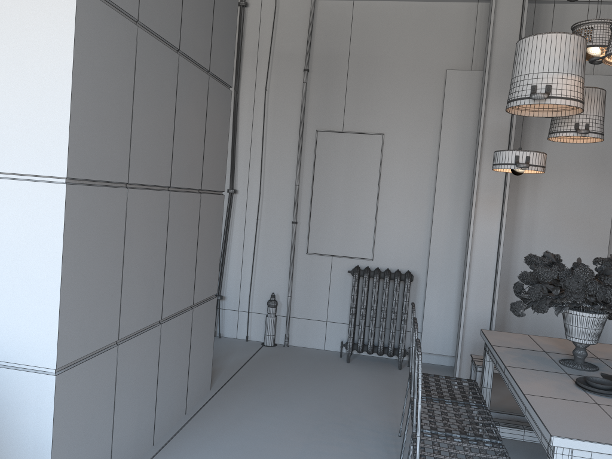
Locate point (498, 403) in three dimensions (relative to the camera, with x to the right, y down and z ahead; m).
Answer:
(1.65, 1.49, 4.56)

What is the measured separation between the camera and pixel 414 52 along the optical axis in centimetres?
546

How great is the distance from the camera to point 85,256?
94.5 inches

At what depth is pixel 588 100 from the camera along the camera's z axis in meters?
3.19

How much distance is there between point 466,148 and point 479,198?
675 millimetres

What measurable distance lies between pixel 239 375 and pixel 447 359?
7.26 feet

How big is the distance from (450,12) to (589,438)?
14.8 ft

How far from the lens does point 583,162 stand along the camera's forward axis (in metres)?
5.06

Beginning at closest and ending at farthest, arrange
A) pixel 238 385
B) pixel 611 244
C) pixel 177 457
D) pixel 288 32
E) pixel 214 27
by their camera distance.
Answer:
pixel 177 457 → pixel 214 27 → pixel 238 385 → pixel 611 244 → pixel 288 32

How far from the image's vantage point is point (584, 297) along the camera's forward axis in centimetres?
287

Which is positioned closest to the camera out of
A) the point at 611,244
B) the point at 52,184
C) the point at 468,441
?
the point at 52,184

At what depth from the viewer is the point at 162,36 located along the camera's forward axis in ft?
9.67

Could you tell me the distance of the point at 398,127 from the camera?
5.52 meters

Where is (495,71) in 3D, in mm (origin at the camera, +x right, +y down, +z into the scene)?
(1696, -1413, 4738)

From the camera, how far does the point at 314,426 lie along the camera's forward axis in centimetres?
379

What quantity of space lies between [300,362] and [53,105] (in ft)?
12.1

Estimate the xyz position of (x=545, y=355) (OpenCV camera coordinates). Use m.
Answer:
(1.44, 0.76, 3.19)

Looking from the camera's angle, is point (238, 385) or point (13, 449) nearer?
point (13, 449)

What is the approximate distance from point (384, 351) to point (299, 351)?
90 cm

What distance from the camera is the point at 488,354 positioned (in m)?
3.54

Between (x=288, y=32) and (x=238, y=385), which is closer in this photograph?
(x=238, y=385)

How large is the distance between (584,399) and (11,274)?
2632mm
